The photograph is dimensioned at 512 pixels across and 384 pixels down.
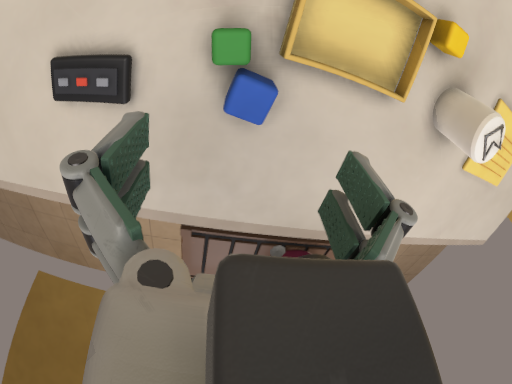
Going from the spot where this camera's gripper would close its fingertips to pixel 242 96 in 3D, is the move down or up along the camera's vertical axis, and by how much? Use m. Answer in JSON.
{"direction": "up", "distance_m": 0.109}

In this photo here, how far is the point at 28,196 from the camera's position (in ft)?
4.940

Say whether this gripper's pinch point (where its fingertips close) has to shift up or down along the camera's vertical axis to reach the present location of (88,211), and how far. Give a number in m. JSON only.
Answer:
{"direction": "down", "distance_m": 0.020}

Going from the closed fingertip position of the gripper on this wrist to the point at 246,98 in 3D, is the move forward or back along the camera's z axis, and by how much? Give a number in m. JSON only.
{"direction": "forward", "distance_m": 0.155}

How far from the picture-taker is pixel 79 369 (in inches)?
66.11

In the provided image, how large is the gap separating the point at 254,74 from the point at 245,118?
65mm

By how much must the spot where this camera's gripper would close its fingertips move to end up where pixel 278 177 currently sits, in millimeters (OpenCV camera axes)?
(49, -14, 315)

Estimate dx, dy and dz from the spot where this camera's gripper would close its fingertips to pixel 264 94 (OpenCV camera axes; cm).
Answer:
(1.7, -11.2, 15.2)

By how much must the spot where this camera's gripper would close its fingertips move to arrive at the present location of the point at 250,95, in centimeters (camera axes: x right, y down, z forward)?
(-0.1, -11.0, 15.2)

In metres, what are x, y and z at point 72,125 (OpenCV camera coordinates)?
(-0.344, -0.125, 0.340)

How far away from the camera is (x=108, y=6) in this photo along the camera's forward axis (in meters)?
0.225

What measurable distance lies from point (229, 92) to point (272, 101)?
0.189ft

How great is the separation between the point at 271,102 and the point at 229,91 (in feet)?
0.188

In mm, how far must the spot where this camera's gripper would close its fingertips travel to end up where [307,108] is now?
273

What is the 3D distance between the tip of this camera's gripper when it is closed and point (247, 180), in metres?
0.315

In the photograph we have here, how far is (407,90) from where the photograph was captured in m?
0.296

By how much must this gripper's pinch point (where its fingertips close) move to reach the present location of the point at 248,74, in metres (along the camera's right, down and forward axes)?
(-0.004, -0.139, 0.148)

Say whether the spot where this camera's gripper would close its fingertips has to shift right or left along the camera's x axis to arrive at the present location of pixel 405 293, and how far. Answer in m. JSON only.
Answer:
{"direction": "right", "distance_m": 0.029}

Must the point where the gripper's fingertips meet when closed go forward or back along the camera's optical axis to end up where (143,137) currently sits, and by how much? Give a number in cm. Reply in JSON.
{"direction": "back", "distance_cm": 2.7}

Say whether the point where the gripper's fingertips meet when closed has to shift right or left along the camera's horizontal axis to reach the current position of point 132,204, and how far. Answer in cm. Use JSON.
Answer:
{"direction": "left", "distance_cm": 5.7}
